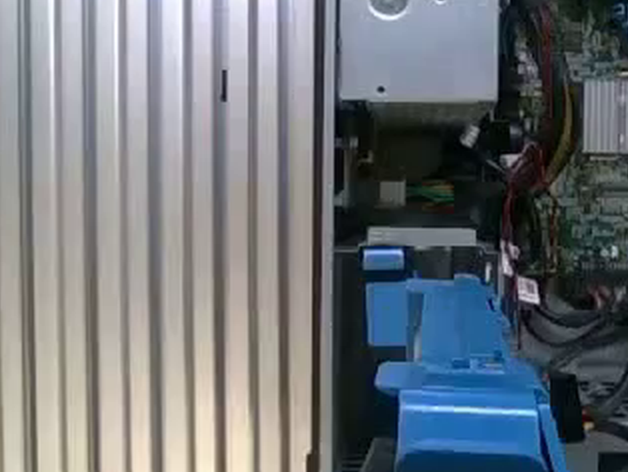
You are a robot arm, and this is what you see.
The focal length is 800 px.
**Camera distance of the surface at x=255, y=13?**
0.475 m

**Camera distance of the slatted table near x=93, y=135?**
0.485 m

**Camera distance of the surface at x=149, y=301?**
0.486 m

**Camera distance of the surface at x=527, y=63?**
0.431 m

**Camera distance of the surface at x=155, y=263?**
0.486 m

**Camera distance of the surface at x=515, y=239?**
0.397 m

